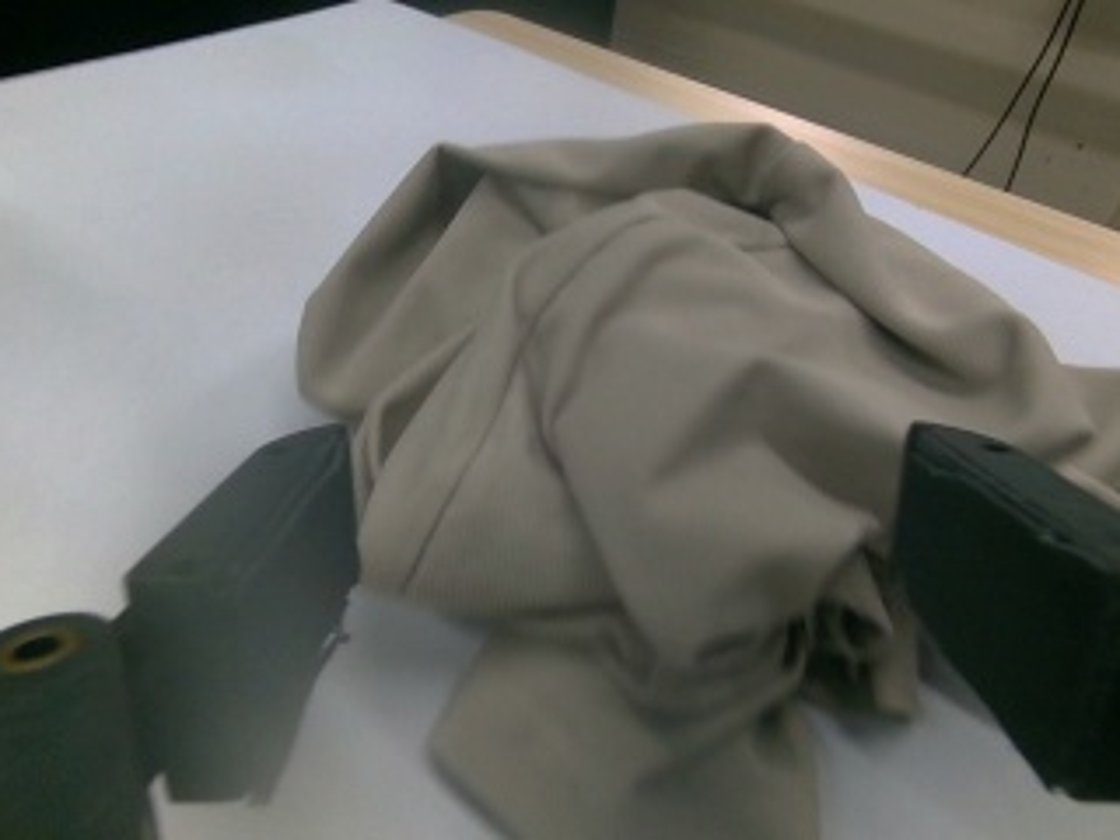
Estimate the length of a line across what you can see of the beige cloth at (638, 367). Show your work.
Actual span ≈ 17.1 cm
Opposite edges: (441, 148), (912, 671)
Span in the image = √((912 - 441)² + (671 - 148)²) = 704 px
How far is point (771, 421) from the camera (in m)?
0.138
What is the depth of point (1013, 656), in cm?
7.6
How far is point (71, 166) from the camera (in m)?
0.319
